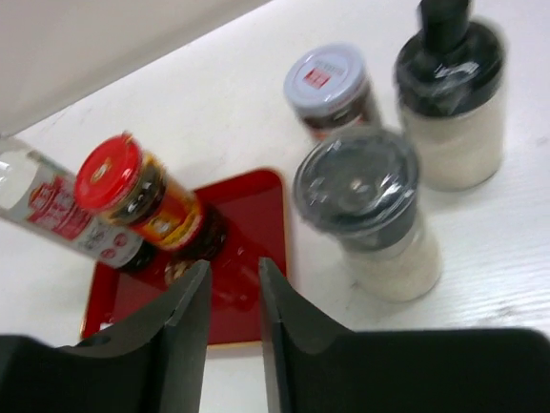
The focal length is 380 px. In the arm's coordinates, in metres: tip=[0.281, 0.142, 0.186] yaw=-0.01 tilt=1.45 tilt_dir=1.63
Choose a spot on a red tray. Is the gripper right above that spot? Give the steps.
Red tray: at (250, 198)
Where the gripper would land: (356, 351)
Gap right in the picture ≈ -0.081 m
Gap up in the picture ≈ 0.158 m
Picture right, in the arm's axes = (cos(yaw), sin(yaw)) = (cos(-0.01), sin(-0.01)) = (1.000, -0.010)
Picture up, in the arm's axes = (-sin(yaw), cos(yaw)) = (0.010, 1.000)
Move = gap right · picture right + gap up · picture up = -0.081 · (1.000, -0.010) + 0.158 · (0.010, 1.000) = (-0.079, 0.159) m
Goal = tip + move = (0.281, 0.142) + (-0.079, 0.159) = (0.202, 0.301) m
Distance to move = √((-0.079)² + 0.159²) = 0.178 m
Lined up (within 0.02 m)? 0.178 ≥ 0.02, so no
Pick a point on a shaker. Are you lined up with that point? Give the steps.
Shaker: at (356, 184)
Where the gripper would land: (356, 351)
Gap right in the picture ≈ 0.046 m
Gap up in the picture ≈ 0.047 m
Picture right, in the arm's axes = (cos(yaw), sin(yaw)) = (cos(-0.01), sin(-0.01)) = (1.000, -0.010)
Picture up, in the arm's axes = (-sin(yaw), cos(yaw)) = (0.010, 1.000)
Move = gap right · picture right + gap up · picture up = 0.046 · (1.000, -0.010) + 0.047 · (0.010, 1.000) = (0.046, 0.047) m
Goal = tip + move = (0.281, 0.142) + (0.046, 0.047) = (0.327, 0.189) m
Distance to move = √(0.046² + 0.047²) = 0.066 m
Lined up (within 0.02 m)? 0.066 ≥ 0.02, so no
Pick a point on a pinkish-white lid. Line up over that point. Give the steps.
Pinkish-white lid: at (324, 79)
Where the gripper would land: (356, 351)
Gap right in the picture ≈ 0.034 m, after correcting for the viewing angle (in raw pixels, the point is left of the landing spot)
Gap up in the picture ≈ 0.169 m
Picture right, in the arm's axes = (cos(yaw), sin(yaw)) = (cos(-0.01), sin(-0.01)) = (1.000, -0.010)
Picture up, in the arm's axes = (-sin(yaw), cos(yaw)) = (0.010, 1.000)
Move = gap right · picture right + gap up · picture up = 0.034 · (1.000, -0.010) + 0.169 · (0.010, 1.000) = (0.036, 0.169) m
Goal = tip + move = (0.281, 0.142) + (0.036, 0.169) = (0.317, 0.311) m
Distance to move = √(0.036² + 0.169²) = 0.173 m
Lined up before moving (within 0.02 m)? 0.173 ≥ 0.02, so no
